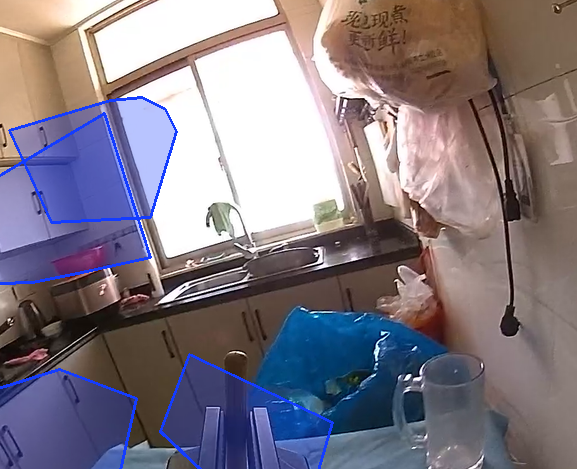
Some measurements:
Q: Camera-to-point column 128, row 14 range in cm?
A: 206
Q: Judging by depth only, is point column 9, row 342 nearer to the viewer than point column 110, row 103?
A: yes
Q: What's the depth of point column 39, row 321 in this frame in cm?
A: 166
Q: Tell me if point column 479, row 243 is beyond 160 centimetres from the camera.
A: no
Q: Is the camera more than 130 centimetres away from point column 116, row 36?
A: yes
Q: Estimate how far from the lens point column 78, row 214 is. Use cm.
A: 208
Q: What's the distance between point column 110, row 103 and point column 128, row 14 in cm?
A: 63
